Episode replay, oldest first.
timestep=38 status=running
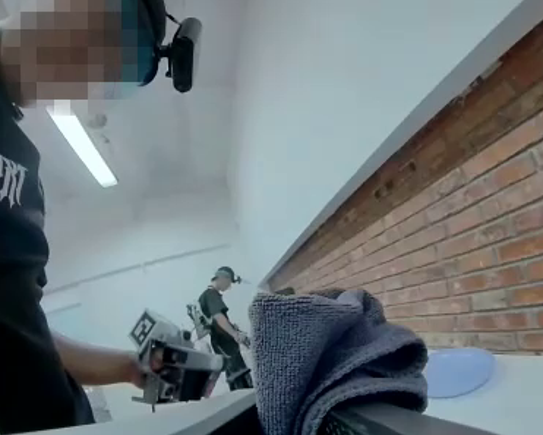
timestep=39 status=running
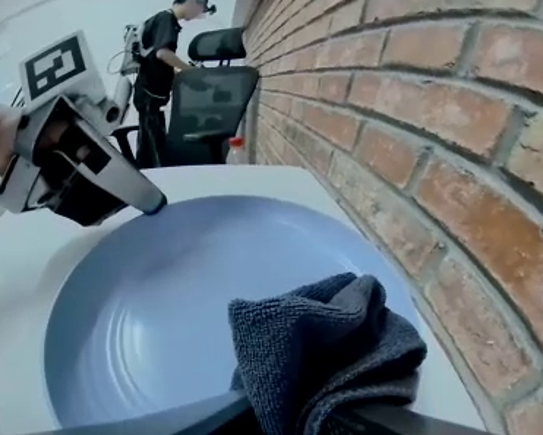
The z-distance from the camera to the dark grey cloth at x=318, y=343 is 0.07 m.
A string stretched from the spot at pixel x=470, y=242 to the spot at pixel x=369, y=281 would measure 0.10 m.
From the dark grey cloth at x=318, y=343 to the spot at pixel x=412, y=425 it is 0.05 m.
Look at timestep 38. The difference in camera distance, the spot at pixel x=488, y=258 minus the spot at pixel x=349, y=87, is -0.30 m.
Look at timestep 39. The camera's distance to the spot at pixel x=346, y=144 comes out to 0.32 m.
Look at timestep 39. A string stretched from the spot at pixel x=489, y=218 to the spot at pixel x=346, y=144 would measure 0.23 m.
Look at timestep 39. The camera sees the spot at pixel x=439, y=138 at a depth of 0.16 m.
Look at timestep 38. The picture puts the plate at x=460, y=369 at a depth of 0.38 m.
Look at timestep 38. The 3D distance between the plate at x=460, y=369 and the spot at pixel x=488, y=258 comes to 0.32 m.
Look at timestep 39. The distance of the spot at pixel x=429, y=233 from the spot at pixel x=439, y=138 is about 0.08 m.
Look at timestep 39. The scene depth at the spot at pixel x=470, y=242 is 0.13 m.
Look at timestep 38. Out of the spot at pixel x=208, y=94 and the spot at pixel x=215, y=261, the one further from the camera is the spot at pixel x=215, y=261.
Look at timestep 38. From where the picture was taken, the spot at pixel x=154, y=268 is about 2.68 m away.
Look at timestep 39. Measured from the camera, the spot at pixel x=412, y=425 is 0.04 m away.
